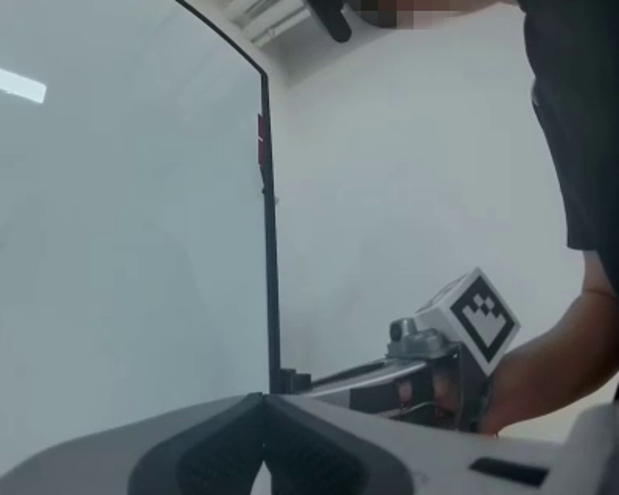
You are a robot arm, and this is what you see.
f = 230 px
true distance the spot at (456, 316) to the spot at (310, 263)	77 cm
the spot at (118, 246) distance from lens	16 cm
dist the spot at (322, 106) to the spot at (428, 100)	51 cm
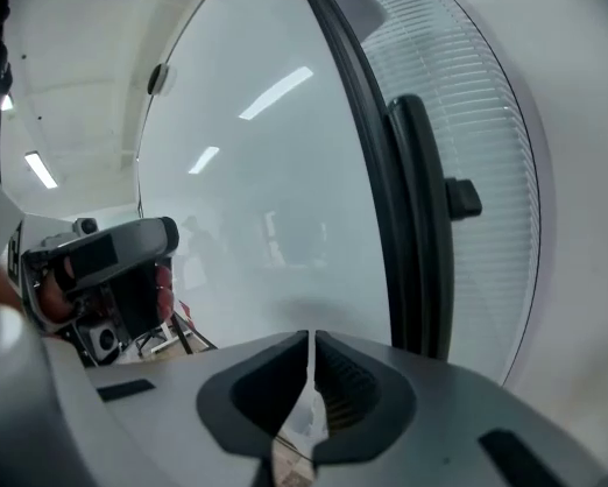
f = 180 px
true distance the spot at (248, 125) to the spot at (269, 364)	21 cm
the spot at (248, 125) distance from lens	17 cm
dist the spot at (325, 127) to the spot at (259, 324)	25 cm
